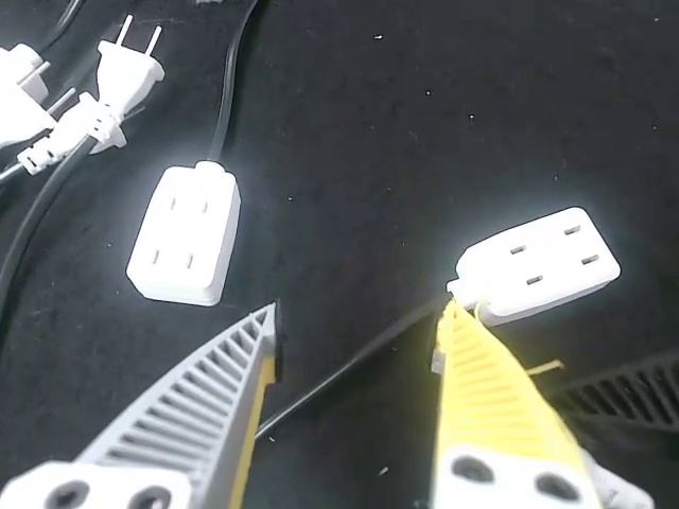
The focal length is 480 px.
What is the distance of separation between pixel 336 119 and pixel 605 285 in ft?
0.419

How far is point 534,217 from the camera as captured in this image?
198 mm

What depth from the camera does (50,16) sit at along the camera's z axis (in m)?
0.238

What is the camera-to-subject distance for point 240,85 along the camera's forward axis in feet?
0.734

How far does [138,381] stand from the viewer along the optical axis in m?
0.165

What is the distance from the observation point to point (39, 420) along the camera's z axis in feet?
0.522

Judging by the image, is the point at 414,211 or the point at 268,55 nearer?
the point at 414,211

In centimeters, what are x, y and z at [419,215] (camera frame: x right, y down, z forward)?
(3.8, -1.3, 19.7)

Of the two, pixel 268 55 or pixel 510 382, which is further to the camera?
pixel 268 55

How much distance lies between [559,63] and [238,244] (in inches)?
7.06

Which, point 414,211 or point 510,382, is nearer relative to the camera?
point 510,382

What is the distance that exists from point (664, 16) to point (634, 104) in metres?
0.072

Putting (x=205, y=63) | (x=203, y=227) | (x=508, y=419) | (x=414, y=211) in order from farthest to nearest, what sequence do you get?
1. (x=205, y=63)
2. (x=414, y=211)
3. (x=203, y=227)
4. (x=508, y=419)

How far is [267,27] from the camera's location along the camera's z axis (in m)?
0.241

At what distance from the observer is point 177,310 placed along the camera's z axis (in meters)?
0.176

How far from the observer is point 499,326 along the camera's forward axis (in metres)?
0.178

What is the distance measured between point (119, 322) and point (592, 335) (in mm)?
172

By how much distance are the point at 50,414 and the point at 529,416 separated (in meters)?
0.150

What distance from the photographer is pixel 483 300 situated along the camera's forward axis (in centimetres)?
16.9

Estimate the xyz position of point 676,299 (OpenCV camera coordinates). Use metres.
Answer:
(0.134, 0.020, 0.185)

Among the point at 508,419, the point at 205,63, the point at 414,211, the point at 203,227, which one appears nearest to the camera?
the point at 508,419

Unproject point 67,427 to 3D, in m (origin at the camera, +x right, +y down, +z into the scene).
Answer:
(-0.085, 0.059, 0.159)

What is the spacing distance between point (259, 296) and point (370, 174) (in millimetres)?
71
